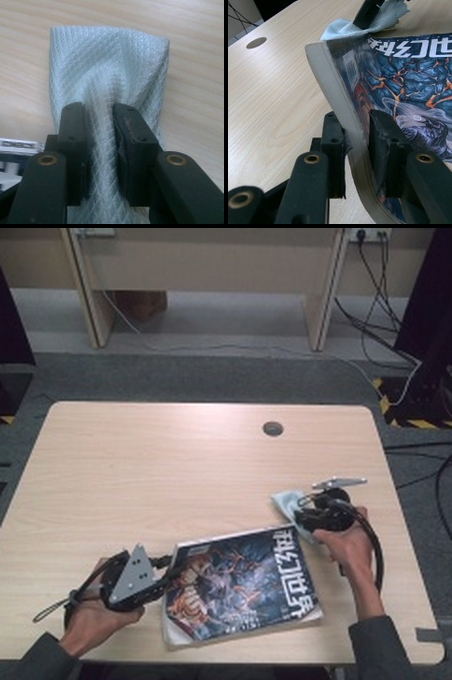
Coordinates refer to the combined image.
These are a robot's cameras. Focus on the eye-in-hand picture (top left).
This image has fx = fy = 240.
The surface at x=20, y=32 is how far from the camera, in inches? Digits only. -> 6.6
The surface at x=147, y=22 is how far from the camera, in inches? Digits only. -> 6.5
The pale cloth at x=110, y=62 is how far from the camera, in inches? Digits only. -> 4.4
